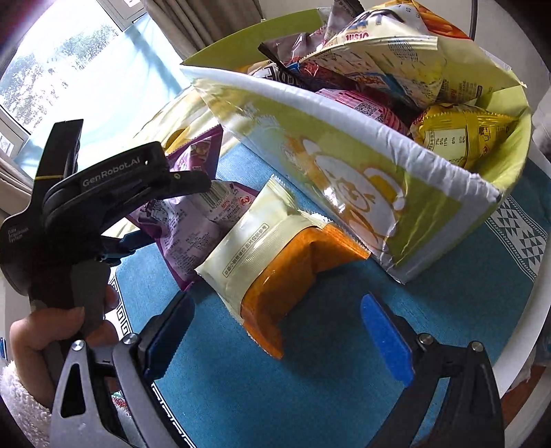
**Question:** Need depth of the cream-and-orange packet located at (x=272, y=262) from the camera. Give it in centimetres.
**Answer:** 11.5

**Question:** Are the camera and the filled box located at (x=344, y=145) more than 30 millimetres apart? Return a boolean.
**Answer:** True

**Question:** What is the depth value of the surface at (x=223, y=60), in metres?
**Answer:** 0.182

